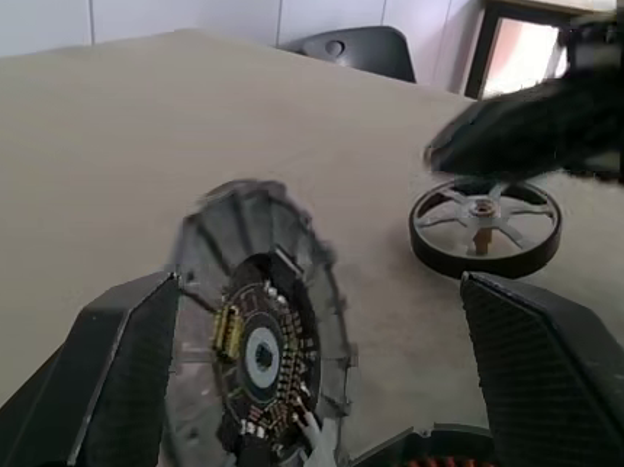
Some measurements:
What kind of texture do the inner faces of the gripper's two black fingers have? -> They have a finely ridged texture.
In three-dimensional space, how far apart are the point at x=512, y=244 and the point at x=286, y=253 (m)? Leave out the unit. -> 0.187
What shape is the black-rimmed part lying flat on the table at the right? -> It is round, like a wheel with spokes.
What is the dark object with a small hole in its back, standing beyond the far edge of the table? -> It looks like the backrest of a chair.
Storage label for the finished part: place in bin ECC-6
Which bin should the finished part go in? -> Bin ECC-6
Work out how far the spot seen at x=260, y=373 is from the spoked rotor seen at x=483, y=222. Measure in m. Leave out the unit. -> 0.195
Of the spoked rotor seen at x=483, y=222 and the point at x=597, y=386, which sits deeper in the scene? -> spoked rotor seen at x=483, y=222
